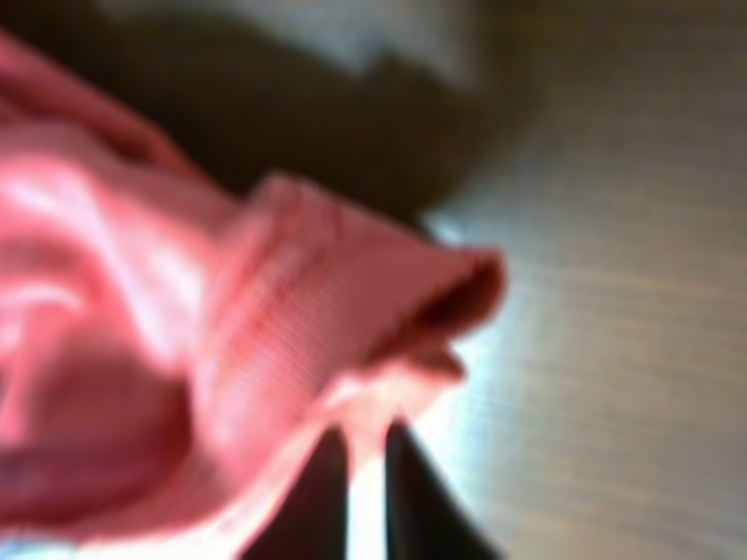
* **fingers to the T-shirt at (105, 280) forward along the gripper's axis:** 3 centimeters
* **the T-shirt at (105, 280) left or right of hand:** Left
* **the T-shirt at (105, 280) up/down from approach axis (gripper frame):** Up by 2 centimeters
